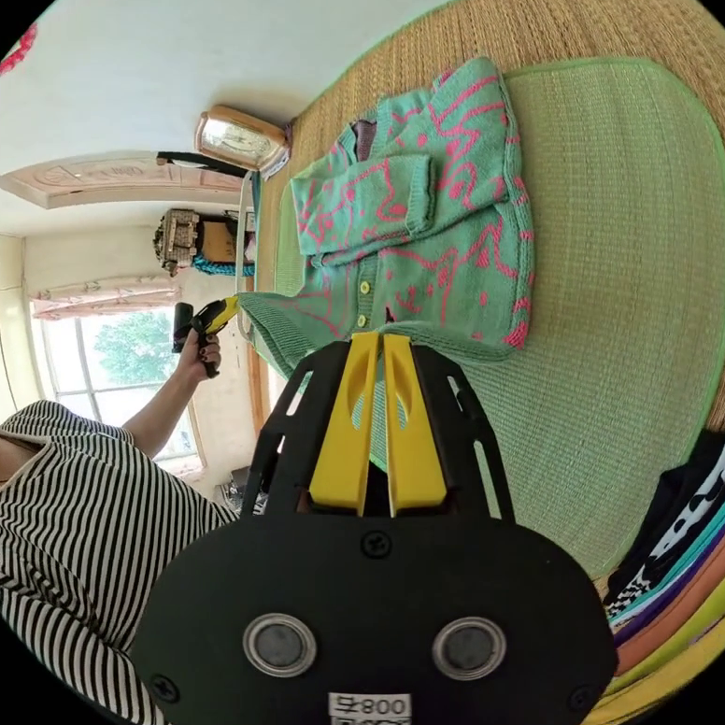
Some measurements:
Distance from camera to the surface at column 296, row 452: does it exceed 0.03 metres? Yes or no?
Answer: yes
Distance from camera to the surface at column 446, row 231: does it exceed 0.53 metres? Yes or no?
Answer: no
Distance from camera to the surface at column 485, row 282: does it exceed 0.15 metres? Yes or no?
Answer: yes
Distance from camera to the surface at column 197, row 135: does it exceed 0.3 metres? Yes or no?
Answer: yes
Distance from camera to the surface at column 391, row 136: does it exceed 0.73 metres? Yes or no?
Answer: no
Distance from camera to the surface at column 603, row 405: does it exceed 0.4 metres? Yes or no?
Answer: no
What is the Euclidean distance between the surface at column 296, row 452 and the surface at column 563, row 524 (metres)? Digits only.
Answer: 0.344
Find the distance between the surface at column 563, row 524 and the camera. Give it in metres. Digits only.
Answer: 0.223
